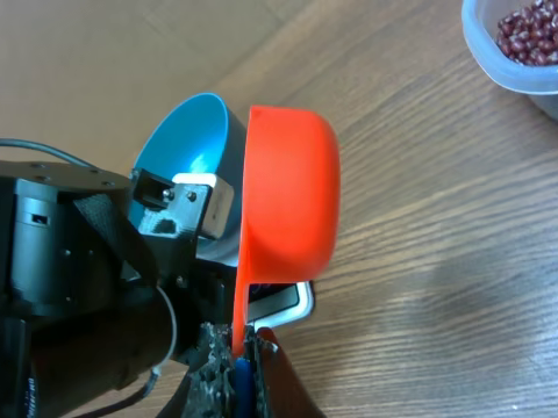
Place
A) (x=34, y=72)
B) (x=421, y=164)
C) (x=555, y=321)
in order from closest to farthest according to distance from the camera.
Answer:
(x=555, y=321), (x=421, y=164), (x=34, y=72)

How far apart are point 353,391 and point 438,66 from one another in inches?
10.81

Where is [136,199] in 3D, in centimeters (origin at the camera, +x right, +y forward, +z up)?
(-9.7, 25.0, 0.7)

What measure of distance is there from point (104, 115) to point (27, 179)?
23.66 inches

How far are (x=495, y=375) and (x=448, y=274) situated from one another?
64 mm

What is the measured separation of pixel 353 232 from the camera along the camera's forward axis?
32.1 centimetres

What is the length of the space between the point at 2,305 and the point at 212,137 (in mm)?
305

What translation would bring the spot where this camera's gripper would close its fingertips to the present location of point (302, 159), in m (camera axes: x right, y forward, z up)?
(0.013, 0.002, 0.047)

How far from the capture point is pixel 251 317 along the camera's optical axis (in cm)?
33.3

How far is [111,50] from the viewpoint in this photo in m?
0.57

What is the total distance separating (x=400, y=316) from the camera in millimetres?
267

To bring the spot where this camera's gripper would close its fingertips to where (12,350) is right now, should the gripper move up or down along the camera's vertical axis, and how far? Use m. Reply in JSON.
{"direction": "down", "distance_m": 0.023}

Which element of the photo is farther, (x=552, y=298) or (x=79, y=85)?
(x=79, y=85)

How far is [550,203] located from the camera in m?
0.24

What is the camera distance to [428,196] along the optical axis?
29.1 centimetres

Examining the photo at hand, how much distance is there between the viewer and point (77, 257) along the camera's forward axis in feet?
0.49

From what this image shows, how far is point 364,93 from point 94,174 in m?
0.29

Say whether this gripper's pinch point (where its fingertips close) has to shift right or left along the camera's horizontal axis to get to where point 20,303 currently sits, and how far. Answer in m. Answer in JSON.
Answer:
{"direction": "left", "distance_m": 0.098}

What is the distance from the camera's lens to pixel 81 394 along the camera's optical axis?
0.552 feet

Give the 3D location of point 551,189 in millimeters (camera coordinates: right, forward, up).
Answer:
(166, 241, 12)

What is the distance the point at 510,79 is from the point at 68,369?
0.26m

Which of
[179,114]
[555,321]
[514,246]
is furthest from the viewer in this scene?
[179,114]

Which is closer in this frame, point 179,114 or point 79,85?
point 179,114

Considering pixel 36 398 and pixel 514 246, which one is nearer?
pixel 36 398

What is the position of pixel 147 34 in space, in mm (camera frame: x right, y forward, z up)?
(-200, 555, 265)

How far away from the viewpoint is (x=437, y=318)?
0.825 feet

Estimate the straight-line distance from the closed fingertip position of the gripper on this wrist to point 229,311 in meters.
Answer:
0.15
